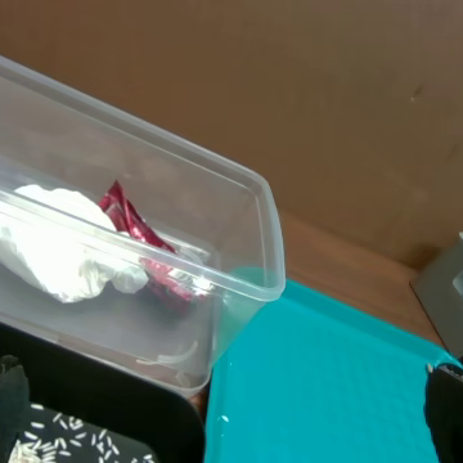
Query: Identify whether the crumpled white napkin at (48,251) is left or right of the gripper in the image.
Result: left
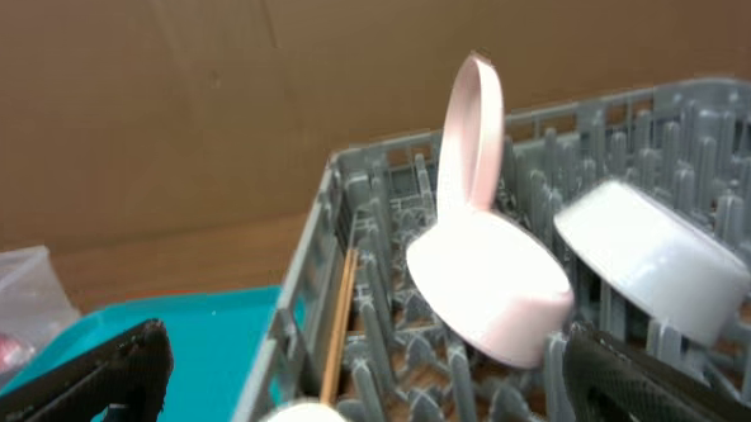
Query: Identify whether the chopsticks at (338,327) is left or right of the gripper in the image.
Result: left
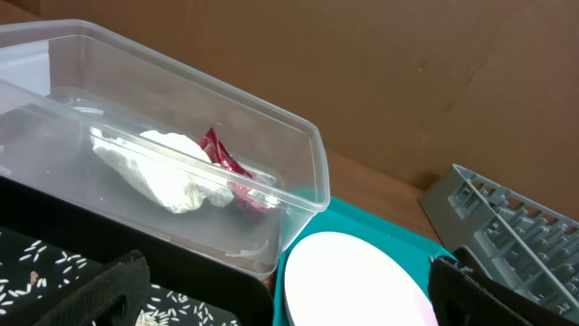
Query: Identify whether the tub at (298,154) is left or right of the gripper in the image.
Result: right
